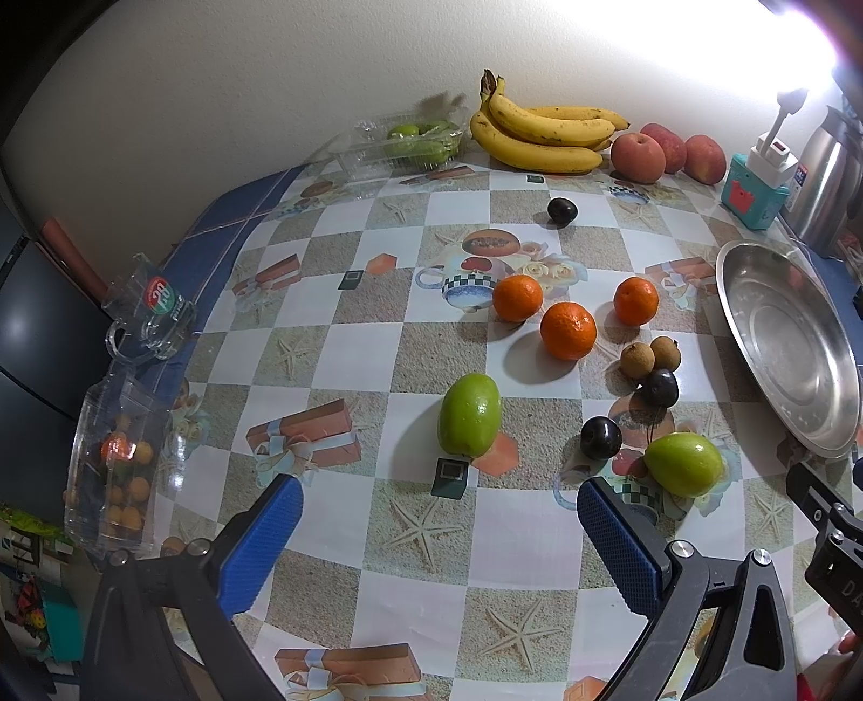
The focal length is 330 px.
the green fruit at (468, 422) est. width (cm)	3
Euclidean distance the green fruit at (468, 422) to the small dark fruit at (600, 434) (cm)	8
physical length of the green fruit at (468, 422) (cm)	5
